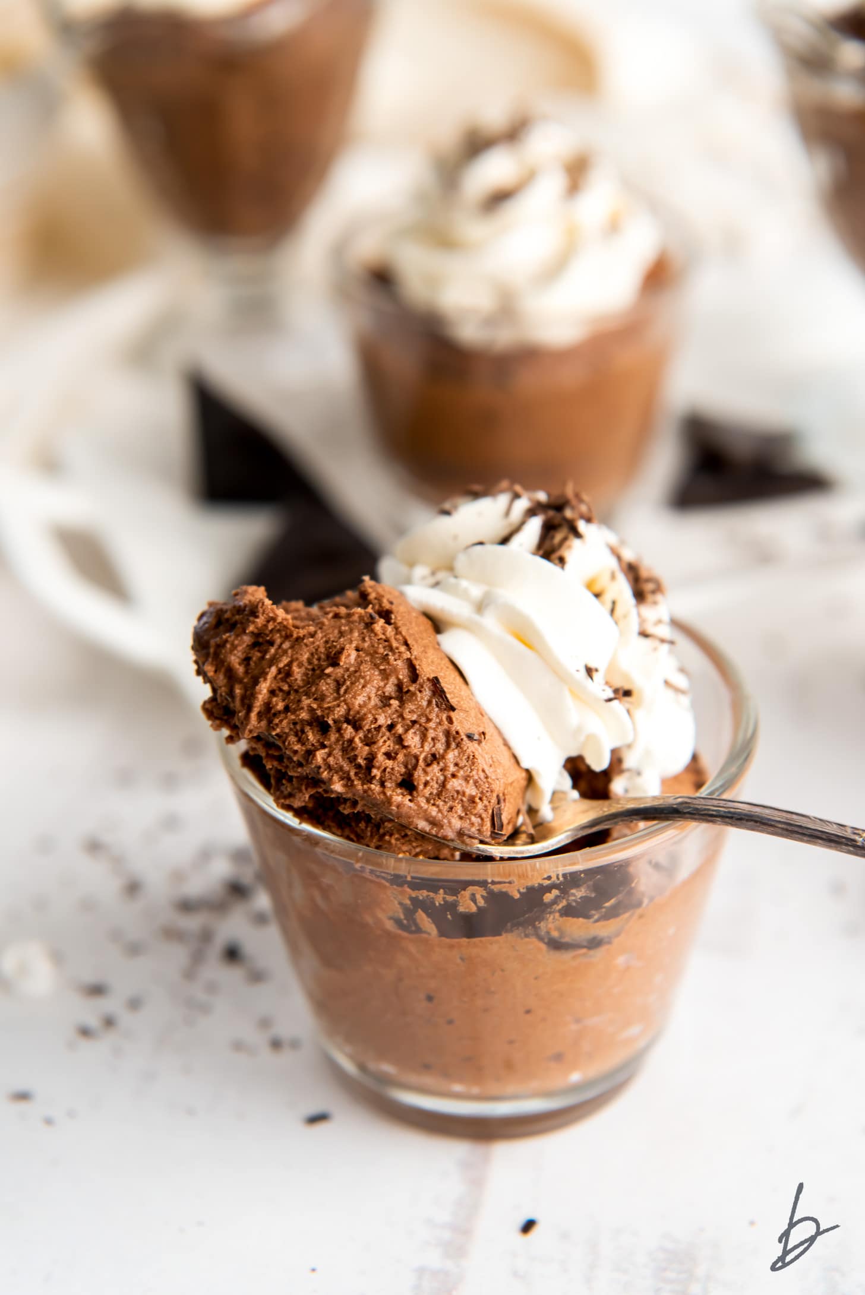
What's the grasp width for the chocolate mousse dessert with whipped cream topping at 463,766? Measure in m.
0.091 m.
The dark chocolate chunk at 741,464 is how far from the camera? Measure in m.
0.480 m.
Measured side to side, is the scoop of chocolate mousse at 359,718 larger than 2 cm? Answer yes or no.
Yes.
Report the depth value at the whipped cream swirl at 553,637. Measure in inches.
11.0 in.
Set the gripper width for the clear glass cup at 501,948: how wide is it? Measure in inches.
3.0 in.
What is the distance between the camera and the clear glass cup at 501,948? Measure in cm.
27.3 cm.
